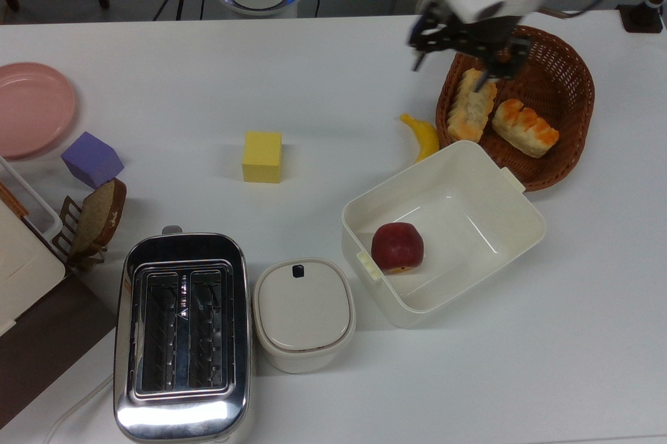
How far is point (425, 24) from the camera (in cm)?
70.4
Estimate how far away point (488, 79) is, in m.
0.766
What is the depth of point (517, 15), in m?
0.638
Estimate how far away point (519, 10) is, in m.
0.615
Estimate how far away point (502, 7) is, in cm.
60.0
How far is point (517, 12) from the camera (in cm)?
61.7
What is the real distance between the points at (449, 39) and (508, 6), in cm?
11.6
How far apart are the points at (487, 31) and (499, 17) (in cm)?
2.3
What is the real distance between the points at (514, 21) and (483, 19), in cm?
3.6
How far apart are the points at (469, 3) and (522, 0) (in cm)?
6.3
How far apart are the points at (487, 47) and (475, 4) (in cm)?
13.6
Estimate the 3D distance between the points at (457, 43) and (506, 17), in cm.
8.2
